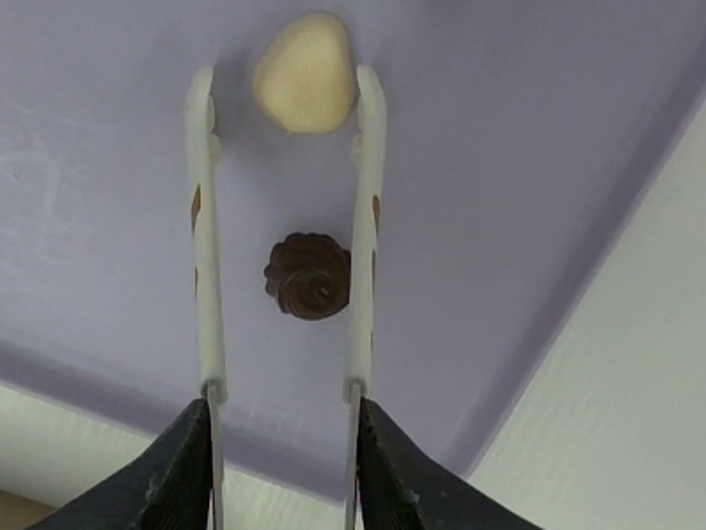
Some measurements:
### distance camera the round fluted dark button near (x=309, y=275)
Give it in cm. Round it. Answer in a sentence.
Looking through the camera, the round fluted dark button near (x=309, y=275) is about 21 cm away.

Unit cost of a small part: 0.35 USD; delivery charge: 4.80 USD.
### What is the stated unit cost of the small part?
The stated unit cost of the small part is 0.35 USD.

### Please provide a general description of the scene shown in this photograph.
A gripper with two long, pale fingers on dark mounts is positioned above a flat, pale purple surface. A smooth, cream-coloured, rounded object and a dark brown, swirled object with a fluted edge rest on that surface. Light-coloured areas border the purple surface along the lower left and the right.

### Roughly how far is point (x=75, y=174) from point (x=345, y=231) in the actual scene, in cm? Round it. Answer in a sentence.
The Euclidean distance from point (x=75, y=174) to point (x=345, y=231) measures 9 cm.

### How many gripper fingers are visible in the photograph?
Two gripper fingers are visible.

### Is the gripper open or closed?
The gripper is open.

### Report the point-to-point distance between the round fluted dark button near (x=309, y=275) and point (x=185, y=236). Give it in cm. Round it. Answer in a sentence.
The vector from the round fluted dark button near (x=309, y=275) to point (x=185, y=236) has a length of 4 cm.

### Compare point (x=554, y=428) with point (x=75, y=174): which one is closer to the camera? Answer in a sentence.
Looking at point (x=554, y=428) and point (x=75, y=174), the camera sits closer to point (x=75, y=174).

